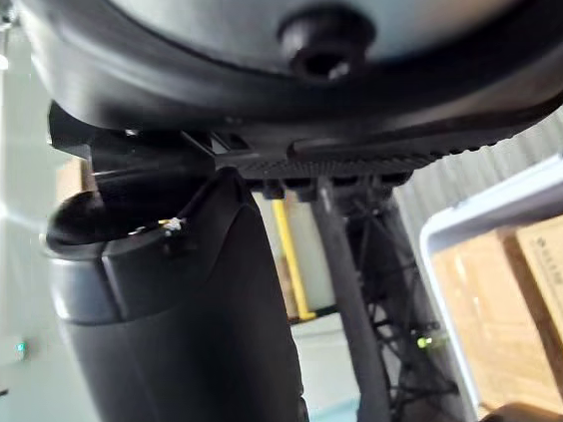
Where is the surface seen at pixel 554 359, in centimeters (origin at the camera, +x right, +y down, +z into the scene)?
(27.1, 14.8, 28.1)

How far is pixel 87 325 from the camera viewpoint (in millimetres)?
55

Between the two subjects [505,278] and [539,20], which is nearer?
[539,20]

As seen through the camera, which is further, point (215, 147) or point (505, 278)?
point (505, 278)

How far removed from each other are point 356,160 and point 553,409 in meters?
0.385

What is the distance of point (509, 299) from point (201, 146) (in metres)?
0.387

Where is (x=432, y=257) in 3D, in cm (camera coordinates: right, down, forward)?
(22.6, 7.0, 44.0)

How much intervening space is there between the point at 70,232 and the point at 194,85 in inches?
1.57

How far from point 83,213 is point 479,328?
17.87 inches

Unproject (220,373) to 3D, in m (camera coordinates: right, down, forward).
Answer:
(-0.013, 0.033, 0.061)

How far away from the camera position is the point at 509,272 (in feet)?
1.021

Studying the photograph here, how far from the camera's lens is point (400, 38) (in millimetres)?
48

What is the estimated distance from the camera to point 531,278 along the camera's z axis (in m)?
0.298

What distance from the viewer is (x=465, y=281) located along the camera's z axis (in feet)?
1.258

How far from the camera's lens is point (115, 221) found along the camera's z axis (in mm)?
66

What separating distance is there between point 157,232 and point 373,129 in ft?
0.153

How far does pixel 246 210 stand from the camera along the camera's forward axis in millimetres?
73

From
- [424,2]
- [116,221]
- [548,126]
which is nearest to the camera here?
[424,2]

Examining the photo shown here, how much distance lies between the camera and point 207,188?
0.065 meters

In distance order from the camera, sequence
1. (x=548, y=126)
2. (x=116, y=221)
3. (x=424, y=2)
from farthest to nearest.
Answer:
(x=548, y=126) > (x=116, y=221) > (x=424, y=2)

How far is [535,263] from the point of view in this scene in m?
0.287

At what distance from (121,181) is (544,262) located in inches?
14.25
